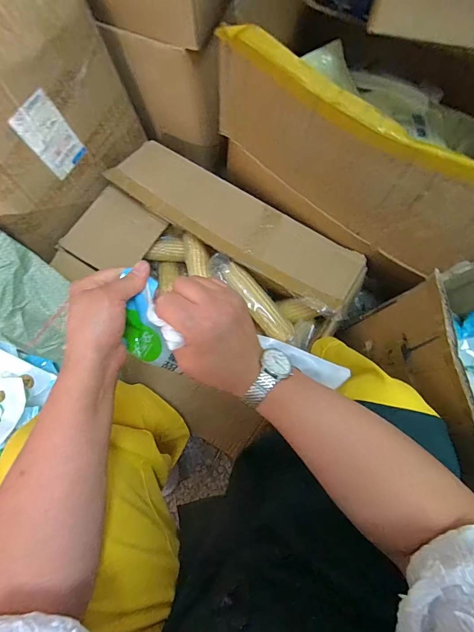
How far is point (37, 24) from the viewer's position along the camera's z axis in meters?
0.510

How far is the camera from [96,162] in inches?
27.56

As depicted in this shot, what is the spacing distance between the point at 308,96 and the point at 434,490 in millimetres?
497

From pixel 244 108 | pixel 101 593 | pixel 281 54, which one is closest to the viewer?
pixel 101 593

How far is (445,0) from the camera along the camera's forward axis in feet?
1.645

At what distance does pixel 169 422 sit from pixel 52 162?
0.498 meters

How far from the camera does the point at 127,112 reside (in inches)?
28.24

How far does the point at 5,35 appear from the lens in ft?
1.591

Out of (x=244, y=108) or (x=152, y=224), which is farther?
(x=152, y=224)

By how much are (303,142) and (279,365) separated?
411mm

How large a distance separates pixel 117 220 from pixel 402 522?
2.298ft

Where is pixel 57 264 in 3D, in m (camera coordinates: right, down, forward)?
(-0.360, -0.104, 0.691)

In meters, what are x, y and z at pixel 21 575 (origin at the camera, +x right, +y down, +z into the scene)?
(-0.151, 0.182, 0.236)

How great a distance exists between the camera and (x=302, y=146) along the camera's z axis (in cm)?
56.7

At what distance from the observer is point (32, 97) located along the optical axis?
540 mm

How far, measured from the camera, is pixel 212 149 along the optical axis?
2.750 feet

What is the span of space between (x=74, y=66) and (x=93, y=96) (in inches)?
2.14

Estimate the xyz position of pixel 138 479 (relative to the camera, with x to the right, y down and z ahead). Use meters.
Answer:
(-0.113, 0.188, 0.391)

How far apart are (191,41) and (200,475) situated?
834 millimetres

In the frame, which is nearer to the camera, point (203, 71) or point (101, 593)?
point (101, 593)

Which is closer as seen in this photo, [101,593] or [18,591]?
[18,591]

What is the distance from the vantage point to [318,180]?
597 millimetres

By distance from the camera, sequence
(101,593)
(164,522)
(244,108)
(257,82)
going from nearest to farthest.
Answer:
(101,593) < (164,522) < (257,82) < (244,108)
